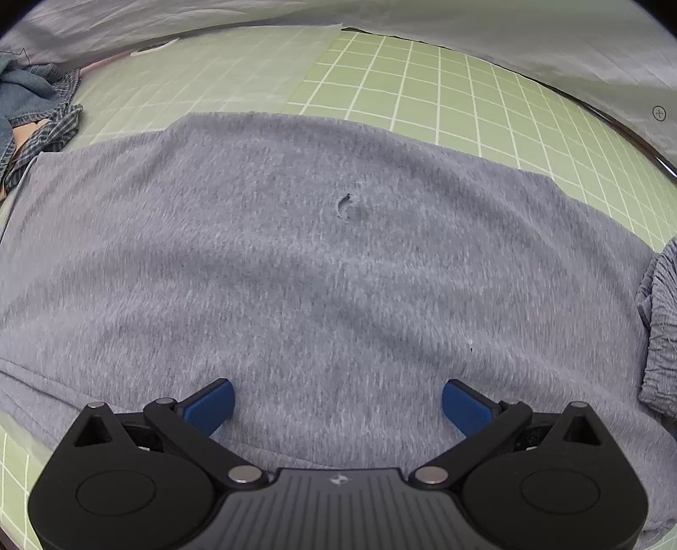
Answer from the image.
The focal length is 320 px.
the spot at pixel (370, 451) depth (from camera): 14 cm
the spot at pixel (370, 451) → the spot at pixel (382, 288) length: 8 cm
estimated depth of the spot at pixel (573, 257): 18 cm
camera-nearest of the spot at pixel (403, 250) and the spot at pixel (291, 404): the spot at pixel (291, 404)
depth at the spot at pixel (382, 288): 16 cm
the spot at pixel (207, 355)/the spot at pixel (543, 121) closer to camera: the spot at pixel (207, 355)
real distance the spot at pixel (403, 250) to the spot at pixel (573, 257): 13 cm
